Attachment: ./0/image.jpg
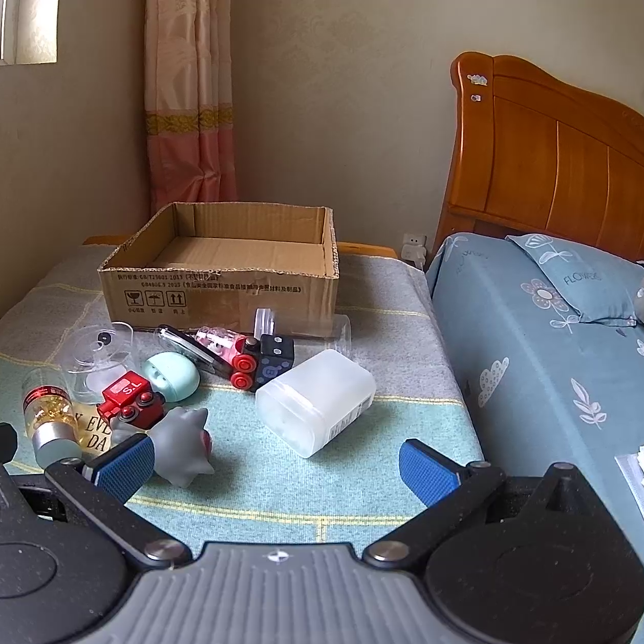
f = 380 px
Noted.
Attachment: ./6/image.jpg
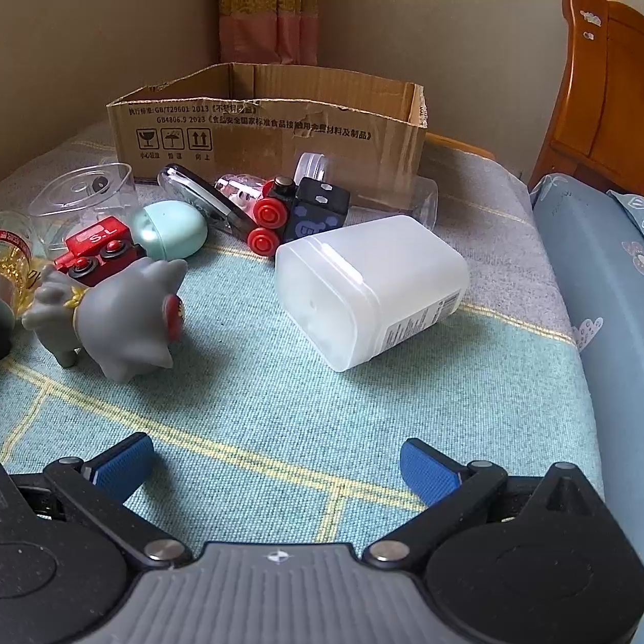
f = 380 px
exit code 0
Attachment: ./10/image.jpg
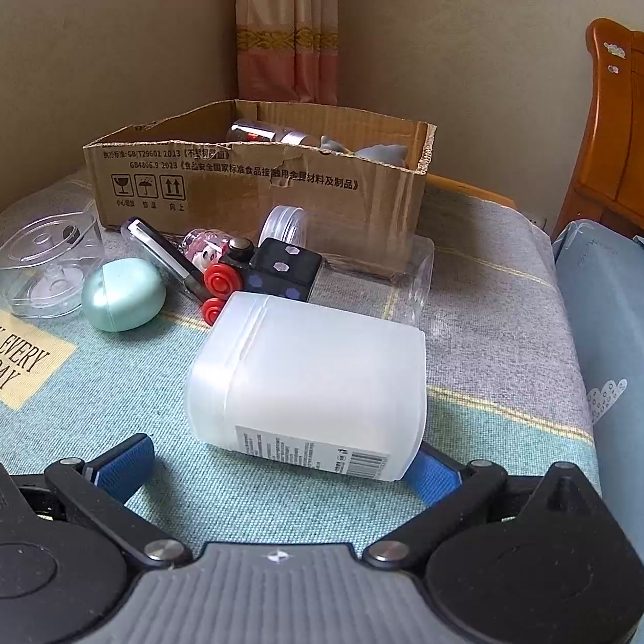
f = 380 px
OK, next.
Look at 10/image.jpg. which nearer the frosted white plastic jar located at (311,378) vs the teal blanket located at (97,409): the frosted white plastic jar
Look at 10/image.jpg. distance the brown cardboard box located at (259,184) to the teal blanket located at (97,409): 6.3 inches
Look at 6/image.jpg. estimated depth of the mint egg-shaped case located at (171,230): 8.5 inches
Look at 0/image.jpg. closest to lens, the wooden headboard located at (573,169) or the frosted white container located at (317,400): the frosted white container
